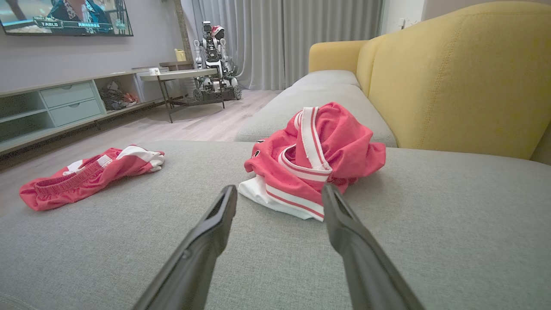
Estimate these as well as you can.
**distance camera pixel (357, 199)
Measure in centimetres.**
30.4 cm

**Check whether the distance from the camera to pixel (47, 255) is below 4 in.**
no

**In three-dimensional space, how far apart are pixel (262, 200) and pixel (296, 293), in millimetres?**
121 mm

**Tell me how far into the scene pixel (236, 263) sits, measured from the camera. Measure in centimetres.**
23.7 cm

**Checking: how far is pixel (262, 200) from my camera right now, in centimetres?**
28.9 cm

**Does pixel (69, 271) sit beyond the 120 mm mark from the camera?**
yes

